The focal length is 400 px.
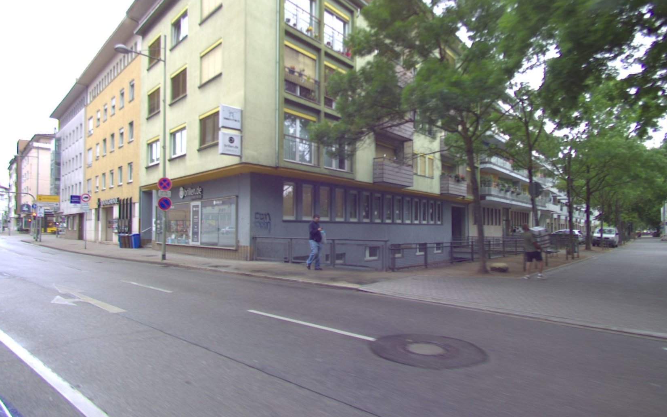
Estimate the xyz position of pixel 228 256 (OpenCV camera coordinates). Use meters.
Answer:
(-4.72, 2.11, 17.95)

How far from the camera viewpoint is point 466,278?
11.9 meters

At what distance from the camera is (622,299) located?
8.83 meters

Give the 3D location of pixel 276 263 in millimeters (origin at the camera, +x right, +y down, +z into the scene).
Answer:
(-2299, 2152, 16117)

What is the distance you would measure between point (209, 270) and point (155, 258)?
7.84 m

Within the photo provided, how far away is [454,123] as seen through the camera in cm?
1022

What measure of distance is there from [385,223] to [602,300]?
55.4ft

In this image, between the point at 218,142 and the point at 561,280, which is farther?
the point at 218,142

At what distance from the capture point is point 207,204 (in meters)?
19.4

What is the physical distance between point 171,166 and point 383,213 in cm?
1254

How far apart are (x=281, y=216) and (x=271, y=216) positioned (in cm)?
59

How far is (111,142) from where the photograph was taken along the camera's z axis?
1314 inches

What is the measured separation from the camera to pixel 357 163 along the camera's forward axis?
21337 millimetres

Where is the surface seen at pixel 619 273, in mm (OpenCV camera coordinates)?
(10345, 2298, 14732)

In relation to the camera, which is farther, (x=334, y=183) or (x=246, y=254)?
(x=334, y=183)

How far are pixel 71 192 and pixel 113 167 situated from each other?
16.4 meters

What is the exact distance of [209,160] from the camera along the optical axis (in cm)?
1742

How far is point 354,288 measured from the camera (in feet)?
74.1

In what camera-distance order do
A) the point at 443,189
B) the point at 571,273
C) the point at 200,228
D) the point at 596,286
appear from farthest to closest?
the point at 443,189 > the point at 200,228 > the point at 571,273 > the point at 596,286

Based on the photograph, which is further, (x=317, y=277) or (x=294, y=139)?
(x=294, y=139)

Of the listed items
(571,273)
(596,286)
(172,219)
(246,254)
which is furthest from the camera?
(172,219)

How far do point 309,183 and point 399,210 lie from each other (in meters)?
9.41

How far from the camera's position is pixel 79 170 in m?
41.0
